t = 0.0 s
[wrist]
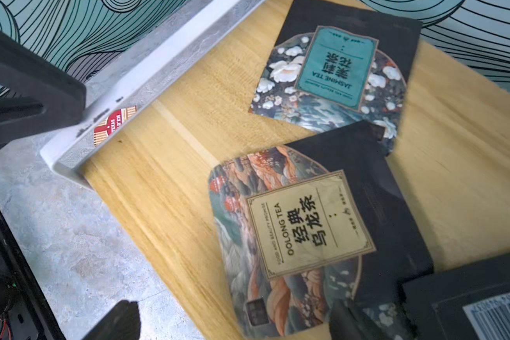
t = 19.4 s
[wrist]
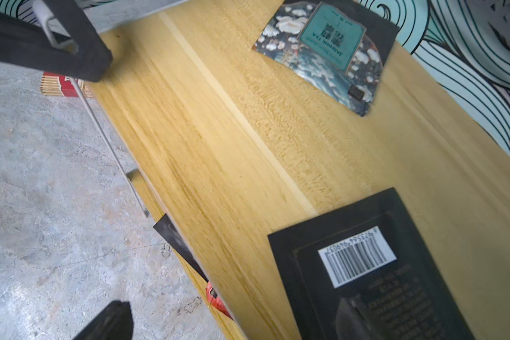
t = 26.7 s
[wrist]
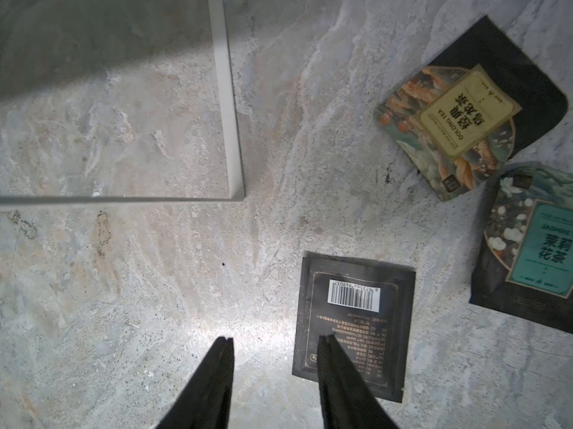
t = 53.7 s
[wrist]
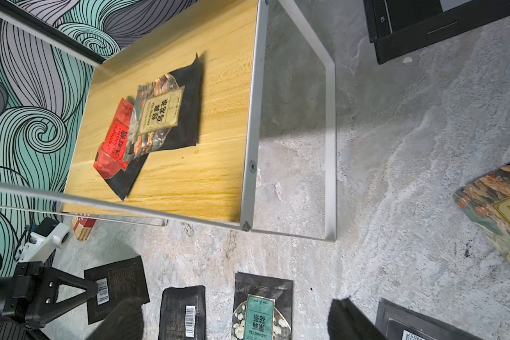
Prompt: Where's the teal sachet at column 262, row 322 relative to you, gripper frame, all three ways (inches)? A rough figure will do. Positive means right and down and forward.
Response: (1, 8, 5)

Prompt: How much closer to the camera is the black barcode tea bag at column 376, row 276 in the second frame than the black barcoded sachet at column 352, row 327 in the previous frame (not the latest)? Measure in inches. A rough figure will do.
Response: 2

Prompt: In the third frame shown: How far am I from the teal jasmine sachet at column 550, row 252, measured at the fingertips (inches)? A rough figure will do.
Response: 7

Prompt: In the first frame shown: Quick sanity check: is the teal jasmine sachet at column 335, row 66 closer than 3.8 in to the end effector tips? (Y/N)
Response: N

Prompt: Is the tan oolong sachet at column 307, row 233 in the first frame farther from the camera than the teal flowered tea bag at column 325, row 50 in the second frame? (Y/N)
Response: N

